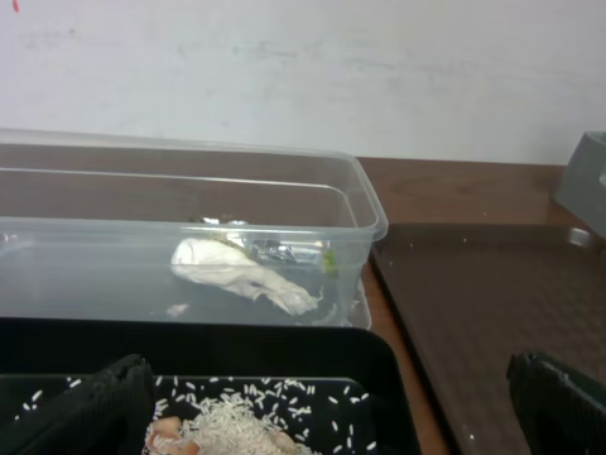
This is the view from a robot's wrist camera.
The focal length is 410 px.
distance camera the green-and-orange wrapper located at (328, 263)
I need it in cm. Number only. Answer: 28.4
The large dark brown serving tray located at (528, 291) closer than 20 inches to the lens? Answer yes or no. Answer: Yes
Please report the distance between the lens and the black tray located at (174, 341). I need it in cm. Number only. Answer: 26.5
